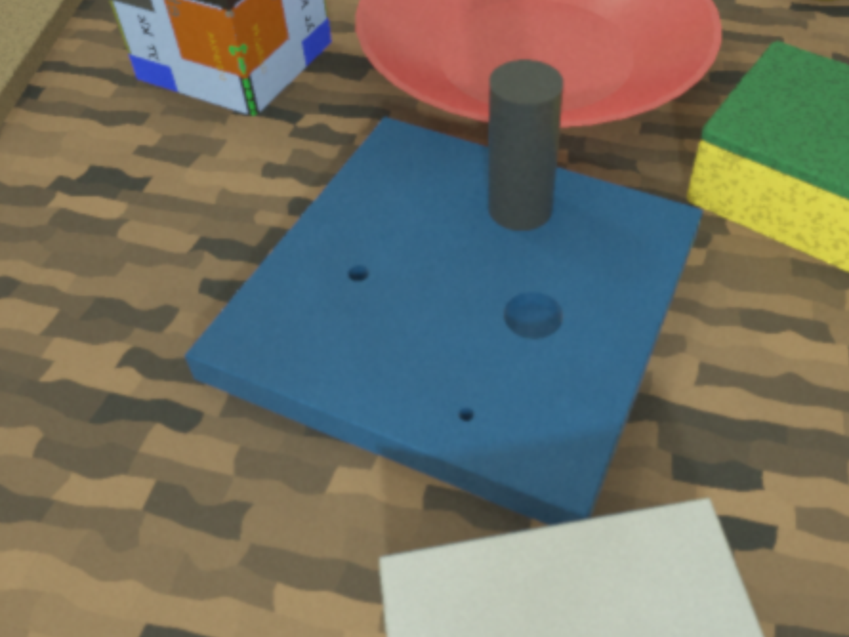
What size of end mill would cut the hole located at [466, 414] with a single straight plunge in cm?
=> about 0.4 cm
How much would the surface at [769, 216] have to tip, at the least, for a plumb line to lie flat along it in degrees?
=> about 0°
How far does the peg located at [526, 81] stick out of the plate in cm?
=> about 5.3 cm
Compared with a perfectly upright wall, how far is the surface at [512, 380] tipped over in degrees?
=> about 90°
